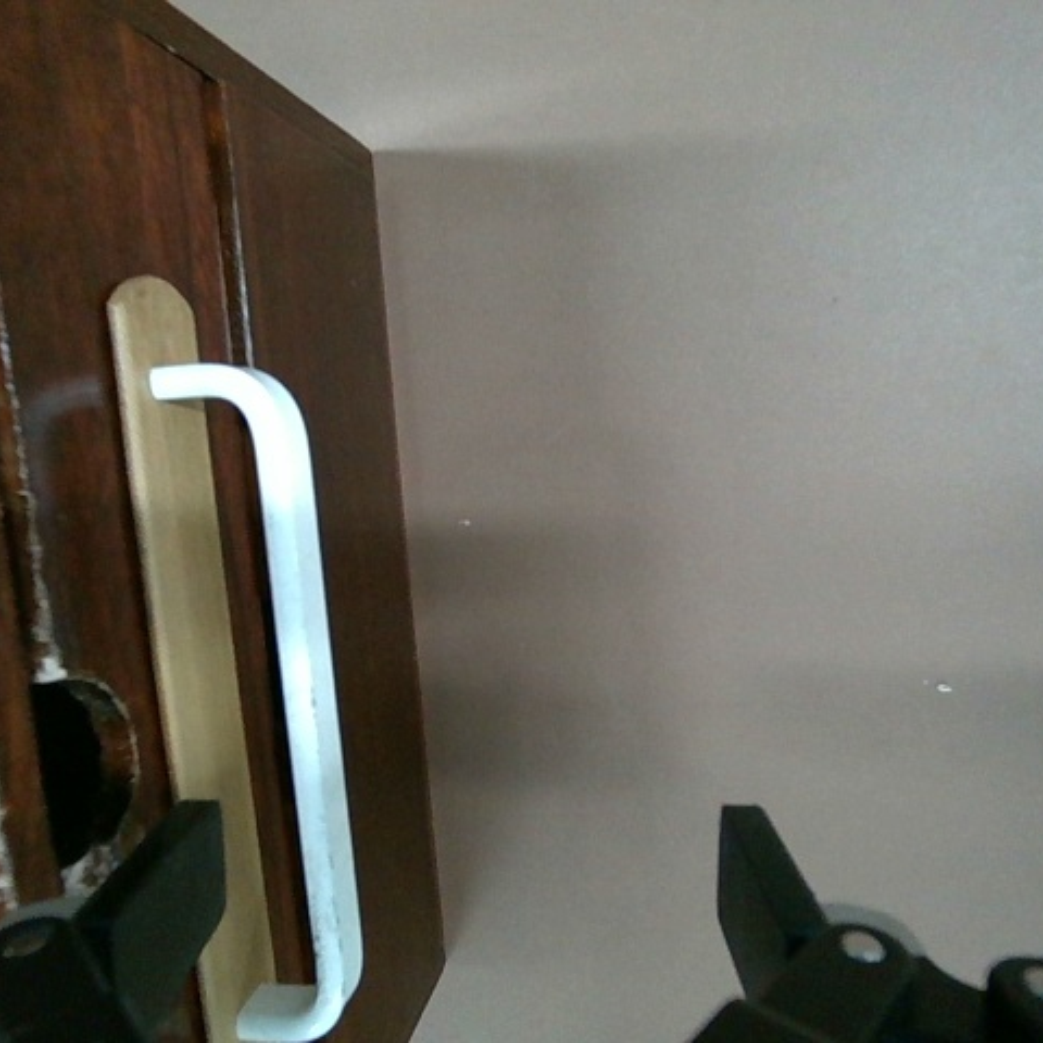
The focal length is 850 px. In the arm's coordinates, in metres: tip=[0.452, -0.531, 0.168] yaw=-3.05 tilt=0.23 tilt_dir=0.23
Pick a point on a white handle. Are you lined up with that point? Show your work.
White handle: pixel (296, 698)
Going straight down, the gripper lands at: (598, 634)
Offset right in the picture ≈ -0.047 m
Offset up in the picture ≈ 0.021 m, after correcting for the viewing angle (in raw pixels, the point is below the landing spot)
Picture right, in the arm's axes = (cos(yaw), sin(yaw)) = (cos(-3.05), sin(-3.05)) = (-0.996, -0.091)
Picture up, in the arm's axes = (-sin(yaw), cos(yaw)) = (0.091, -0.996)
Move = offset right * picture right + offset up * picture up = -0.047 * (-0.996, -0.091) + 0.021 * (0.091, -0.996) = (0.049, -0.017) m
New position = tip + move = (0.452, -0.531) + (0.049, -0.017) = (0.501, -0.548) m
Distance to move = sqrt(0.049^2 + (-0.017)^2) = 0.052 m
Lined up (within 0.02 m)? 0.052 >= 0.02, so no
